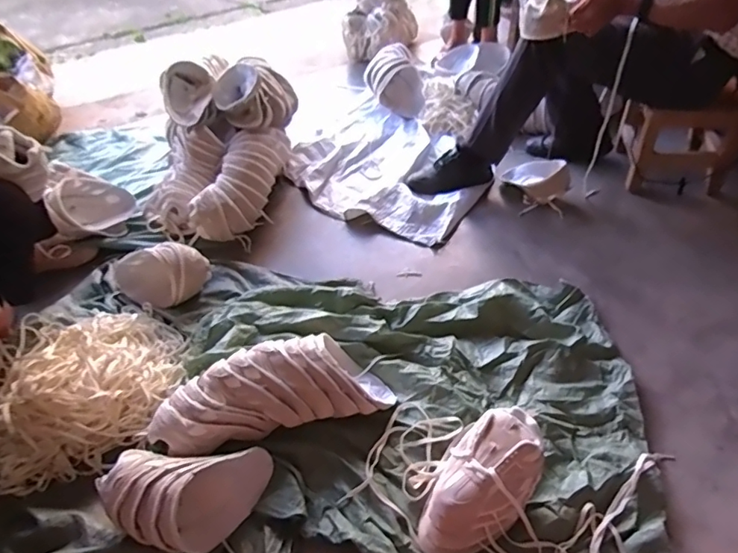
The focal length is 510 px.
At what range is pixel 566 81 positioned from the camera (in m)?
1.421

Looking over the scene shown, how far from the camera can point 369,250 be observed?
1.469 meters

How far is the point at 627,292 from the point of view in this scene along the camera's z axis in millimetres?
1286

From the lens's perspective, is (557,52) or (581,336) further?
(557,52)

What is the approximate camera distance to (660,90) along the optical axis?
1358mm

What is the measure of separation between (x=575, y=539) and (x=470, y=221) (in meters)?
0.941

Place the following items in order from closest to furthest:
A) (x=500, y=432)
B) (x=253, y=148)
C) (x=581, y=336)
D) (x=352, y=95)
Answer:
1. (x=500, y=432)
2. (x=581, y=336)
3. (x=253, y=148)
4. (x=352, y=95)

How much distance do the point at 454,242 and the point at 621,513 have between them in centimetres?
83.4

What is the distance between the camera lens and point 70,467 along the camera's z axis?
1.014 metres

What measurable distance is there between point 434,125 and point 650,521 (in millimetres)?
1437

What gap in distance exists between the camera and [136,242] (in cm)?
152.0

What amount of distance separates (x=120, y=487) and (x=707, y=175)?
171.8 centimetres

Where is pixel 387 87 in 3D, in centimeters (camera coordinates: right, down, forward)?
(7.7, -70.6, 197.9)

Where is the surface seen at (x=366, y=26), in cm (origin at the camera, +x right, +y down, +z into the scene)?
(-0.5, -104.8, 224.1)

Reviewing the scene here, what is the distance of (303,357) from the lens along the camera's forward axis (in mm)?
1013

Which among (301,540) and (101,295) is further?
(101,295)

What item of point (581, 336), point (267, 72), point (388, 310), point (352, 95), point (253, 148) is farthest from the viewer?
point (352, 95)

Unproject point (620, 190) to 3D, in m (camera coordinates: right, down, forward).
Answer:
(0.810, -0.272, 1.608)

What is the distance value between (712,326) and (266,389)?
41.75 inches

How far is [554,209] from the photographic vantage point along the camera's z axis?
1547mm

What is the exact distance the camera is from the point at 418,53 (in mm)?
2450

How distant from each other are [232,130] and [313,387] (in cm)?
101.0

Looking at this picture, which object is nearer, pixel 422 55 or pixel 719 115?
pixel 719 115
